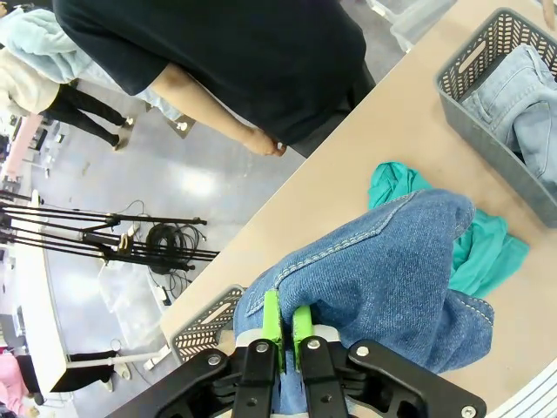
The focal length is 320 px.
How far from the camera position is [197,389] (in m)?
0.084

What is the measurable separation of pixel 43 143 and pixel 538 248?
5.699 meters

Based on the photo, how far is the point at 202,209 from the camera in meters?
1.956

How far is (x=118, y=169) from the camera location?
103.33 inches

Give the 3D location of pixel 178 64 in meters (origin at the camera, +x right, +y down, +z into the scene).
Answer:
(-0.182, -0.266, 0.520)

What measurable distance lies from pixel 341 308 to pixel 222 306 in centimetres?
47.5

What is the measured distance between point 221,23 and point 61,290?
382.9cm

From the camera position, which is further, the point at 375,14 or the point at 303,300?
the point at 375,14

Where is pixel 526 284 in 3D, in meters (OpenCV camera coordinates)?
(0.397, 0.119, 0.378)

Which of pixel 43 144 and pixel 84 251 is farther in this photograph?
pixel 43 144

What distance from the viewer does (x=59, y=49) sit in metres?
1.117

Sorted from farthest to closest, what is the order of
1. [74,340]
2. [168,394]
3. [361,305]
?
1. [74,340]
2. [361,305]
3. [168,394]

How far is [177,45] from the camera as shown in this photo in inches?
17.71

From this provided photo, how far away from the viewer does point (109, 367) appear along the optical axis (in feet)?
7.382

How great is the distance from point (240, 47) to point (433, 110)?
0.359m

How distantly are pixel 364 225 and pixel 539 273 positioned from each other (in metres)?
0.442

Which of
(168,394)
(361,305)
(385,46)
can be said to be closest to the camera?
(168,394)

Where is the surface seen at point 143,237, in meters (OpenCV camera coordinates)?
(-1.027, 0.214, 2.253)

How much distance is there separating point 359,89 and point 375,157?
27.9 cm

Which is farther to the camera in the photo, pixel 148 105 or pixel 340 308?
pixel 148 105

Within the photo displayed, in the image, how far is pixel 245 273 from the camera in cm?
65.4

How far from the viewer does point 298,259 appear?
0.477ft

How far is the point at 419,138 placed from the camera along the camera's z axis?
0.511 metres
